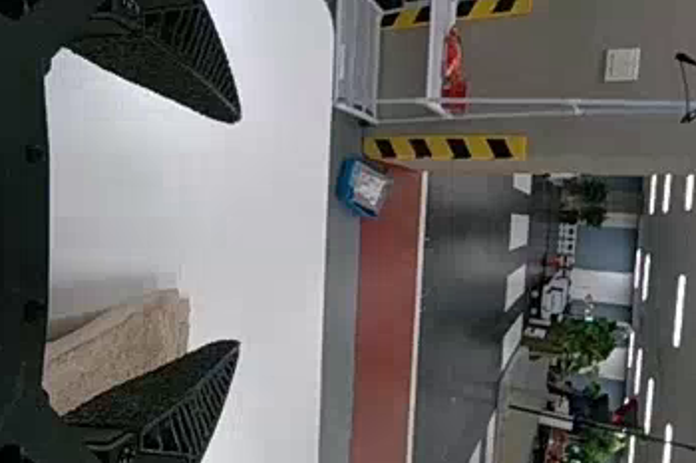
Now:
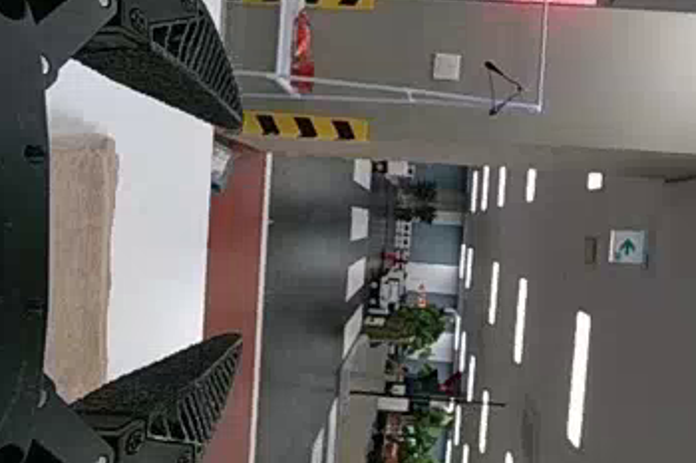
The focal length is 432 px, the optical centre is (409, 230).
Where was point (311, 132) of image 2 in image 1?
[464, 152]
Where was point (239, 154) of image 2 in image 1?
[395, 176]
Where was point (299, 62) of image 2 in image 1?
[450, 82]
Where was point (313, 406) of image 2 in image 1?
[470, 416]
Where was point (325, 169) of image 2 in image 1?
[482, 181]
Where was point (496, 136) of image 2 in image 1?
[690, 144]
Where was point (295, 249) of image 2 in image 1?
[452, 259]
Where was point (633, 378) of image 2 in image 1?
out of view
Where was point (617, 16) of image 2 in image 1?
out of view
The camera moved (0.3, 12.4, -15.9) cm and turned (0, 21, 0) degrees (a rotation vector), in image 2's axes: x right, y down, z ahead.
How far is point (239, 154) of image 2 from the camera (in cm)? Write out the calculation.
In image 1: (395, 176)
Lens distortion: small
Corrected for the turn = (395, 176) rotated by (0, -21, 0) degrees = (227, 171)
Parallax in y = 171 - 154 = 17 px
Pixels from centre = 171 - 230 = -59 px
Depth = (focal length * move down - pixels from centre * move ahead) / parallax = (432 * 12.4 - (-59) * (-15.9)) / 17 = (5356.8 - 938.1) / 17 = 4418.7 / 17 = 259.9 cm
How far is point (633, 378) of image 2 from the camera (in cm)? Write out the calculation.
In image 1: out of view, so can't triangulate
Depth ≈ 309.1 cm
